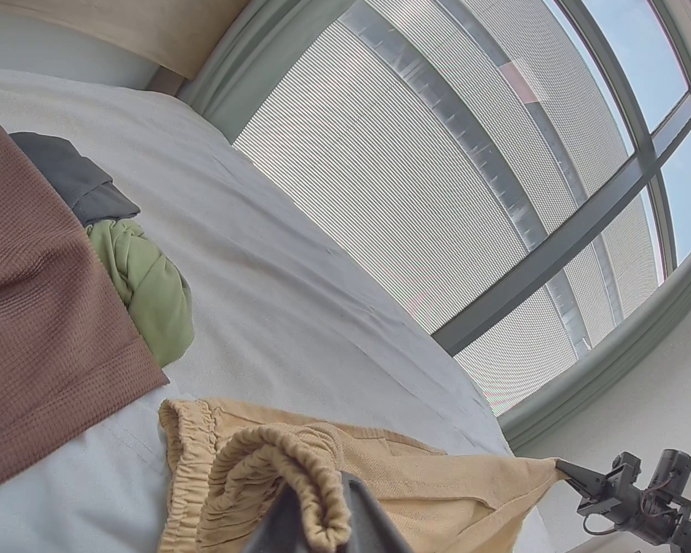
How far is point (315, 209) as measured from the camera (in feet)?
3.900

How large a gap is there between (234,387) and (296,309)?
0.652ft

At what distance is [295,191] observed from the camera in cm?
115.1

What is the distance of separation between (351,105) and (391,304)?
77.5cm

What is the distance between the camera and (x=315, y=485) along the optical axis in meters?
0.060

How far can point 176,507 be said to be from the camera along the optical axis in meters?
0.091

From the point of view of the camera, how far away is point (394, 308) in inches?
42.08

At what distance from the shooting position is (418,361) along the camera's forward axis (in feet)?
2.566

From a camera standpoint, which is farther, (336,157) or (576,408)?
(576,408)

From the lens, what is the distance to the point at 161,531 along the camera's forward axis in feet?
0.293

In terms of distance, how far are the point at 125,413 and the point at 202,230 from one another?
11.52 inches

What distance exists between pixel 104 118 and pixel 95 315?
1.482 ft

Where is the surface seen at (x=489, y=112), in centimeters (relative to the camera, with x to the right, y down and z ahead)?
(60.9, -70.5, 110.1)

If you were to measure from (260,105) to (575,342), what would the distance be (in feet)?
6.552

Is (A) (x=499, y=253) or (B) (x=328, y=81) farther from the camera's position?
(A) (x=499, y=253)

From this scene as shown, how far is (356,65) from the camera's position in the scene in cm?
100.1

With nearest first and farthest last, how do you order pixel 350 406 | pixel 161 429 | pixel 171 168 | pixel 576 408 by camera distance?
pixel 161 429 → pixel 350 406 → pixel 171 168 → pixel 576 408

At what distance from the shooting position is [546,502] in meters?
1.238

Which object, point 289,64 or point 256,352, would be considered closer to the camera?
point 256,352

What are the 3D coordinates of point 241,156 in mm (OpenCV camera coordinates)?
(-344, -418, 925)

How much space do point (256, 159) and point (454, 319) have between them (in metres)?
1.216

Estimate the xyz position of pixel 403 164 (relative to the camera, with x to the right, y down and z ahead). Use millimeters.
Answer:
(238, -459, 1161)

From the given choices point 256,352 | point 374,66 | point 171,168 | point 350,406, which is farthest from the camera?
point 374,66
